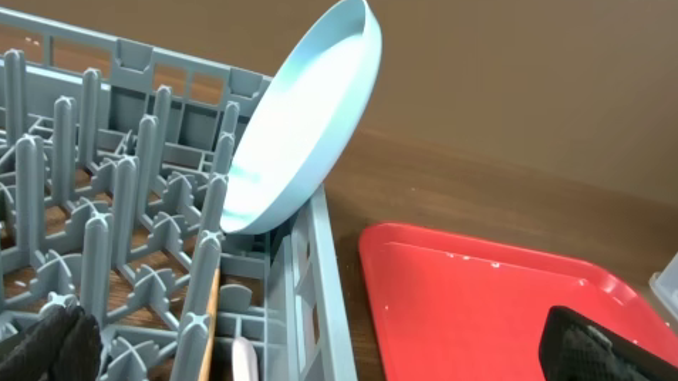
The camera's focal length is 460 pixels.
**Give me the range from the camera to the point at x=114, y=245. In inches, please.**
11.0

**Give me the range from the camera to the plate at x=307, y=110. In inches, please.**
13.5

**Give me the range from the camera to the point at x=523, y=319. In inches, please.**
16.0

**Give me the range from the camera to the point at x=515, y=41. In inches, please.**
23.6

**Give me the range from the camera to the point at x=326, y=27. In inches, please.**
13.2

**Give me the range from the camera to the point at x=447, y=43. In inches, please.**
23.3

